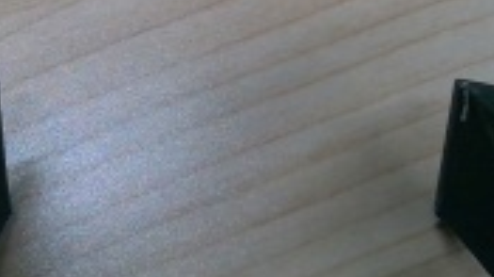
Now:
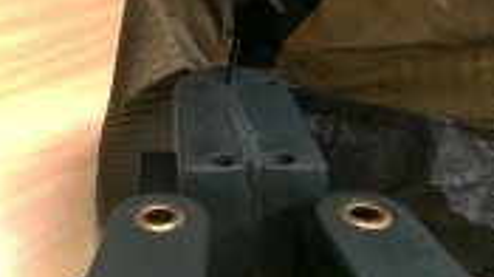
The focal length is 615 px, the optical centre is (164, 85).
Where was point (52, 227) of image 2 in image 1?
out of view
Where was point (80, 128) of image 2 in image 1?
out of view
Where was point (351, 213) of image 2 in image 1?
on the gripper
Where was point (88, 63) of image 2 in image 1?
out of view
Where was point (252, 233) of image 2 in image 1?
moved
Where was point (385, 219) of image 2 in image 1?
on the gripper
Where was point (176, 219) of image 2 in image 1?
on the gripper
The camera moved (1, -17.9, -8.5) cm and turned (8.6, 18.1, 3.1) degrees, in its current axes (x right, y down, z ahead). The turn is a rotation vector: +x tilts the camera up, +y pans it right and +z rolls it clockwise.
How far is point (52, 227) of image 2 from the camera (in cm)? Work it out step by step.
In image 1: out of view, so can't triangulate
Estimated depth ≈ 29.8 cm
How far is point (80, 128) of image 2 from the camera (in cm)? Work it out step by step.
In image 1: out of view, so can't triangulate
Estimated depth ≈ 33.9 cm
